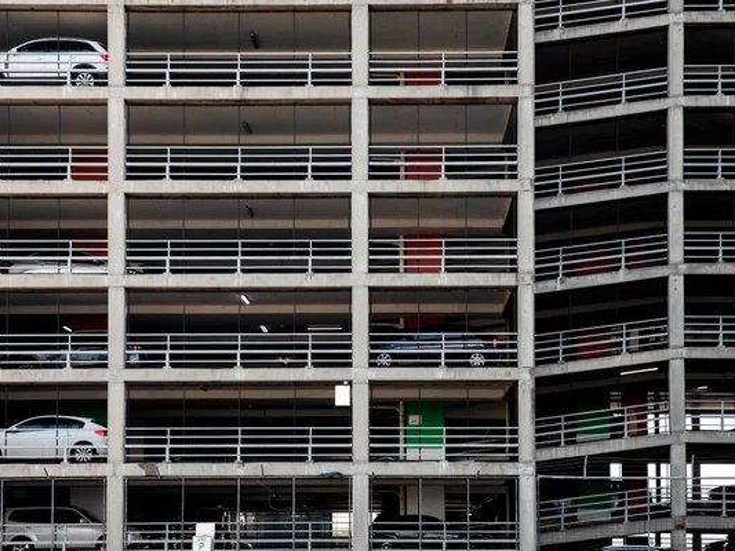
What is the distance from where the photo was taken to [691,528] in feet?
148

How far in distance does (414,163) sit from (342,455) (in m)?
10.1

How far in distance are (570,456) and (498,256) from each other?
6.99 meters

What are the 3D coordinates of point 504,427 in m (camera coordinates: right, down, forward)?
(4.40, 4.91, 45.45)

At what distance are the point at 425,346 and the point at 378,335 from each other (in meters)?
1.58

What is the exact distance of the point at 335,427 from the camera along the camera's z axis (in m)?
46.1

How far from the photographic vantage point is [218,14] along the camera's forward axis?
4780 cm

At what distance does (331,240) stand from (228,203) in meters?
3.78

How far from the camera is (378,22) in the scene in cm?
4838

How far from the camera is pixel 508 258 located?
46013 millimetres

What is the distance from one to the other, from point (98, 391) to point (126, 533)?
5.90 metres

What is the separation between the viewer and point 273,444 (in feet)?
154

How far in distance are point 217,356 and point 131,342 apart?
3.30 metres

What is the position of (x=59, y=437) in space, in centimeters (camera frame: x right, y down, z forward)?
(-992, 523, 4541)

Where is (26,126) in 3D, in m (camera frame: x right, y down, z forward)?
(-11.83, -5.20, 48.86)

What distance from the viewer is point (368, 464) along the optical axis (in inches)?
1762

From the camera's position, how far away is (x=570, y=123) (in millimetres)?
48598

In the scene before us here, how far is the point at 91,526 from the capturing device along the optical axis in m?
44.8
